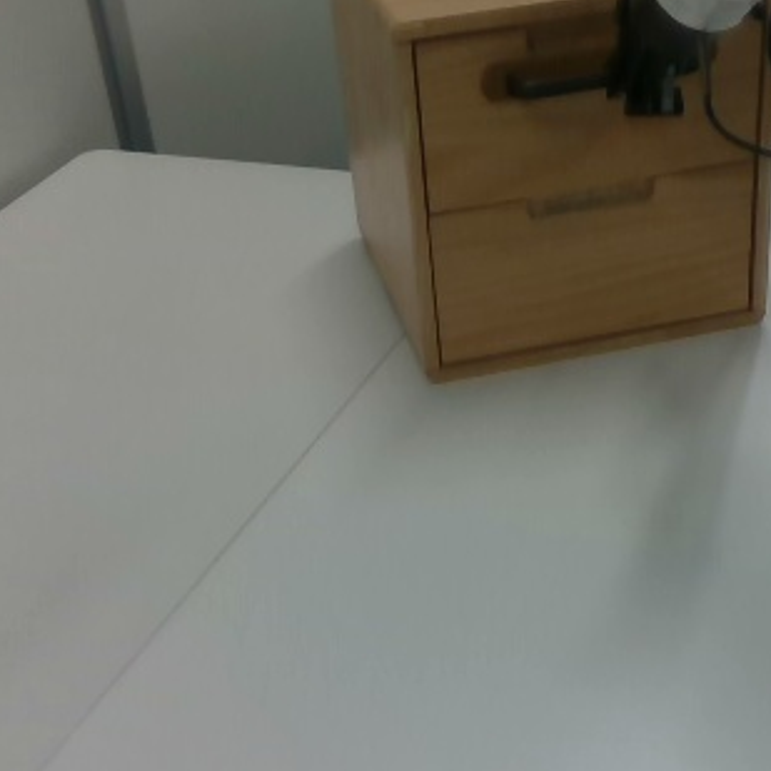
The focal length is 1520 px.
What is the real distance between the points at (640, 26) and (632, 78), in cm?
7.7
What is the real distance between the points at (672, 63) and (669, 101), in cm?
3.1
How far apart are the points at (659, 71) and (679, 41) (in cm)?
4.6
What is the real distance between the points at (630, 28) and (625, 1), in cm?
3.3
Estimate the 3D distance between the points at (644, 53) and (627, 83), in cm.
5.1
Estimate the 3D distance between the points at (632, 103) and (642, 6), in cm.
10.7
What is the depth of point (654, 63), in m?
1.175
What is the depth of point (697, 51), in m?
1.145
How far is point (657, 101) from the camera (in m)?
1.179
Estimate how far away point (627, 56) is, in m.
1.257
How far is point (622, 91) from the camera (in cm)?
124.9
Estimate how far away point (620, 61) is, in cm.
126.5
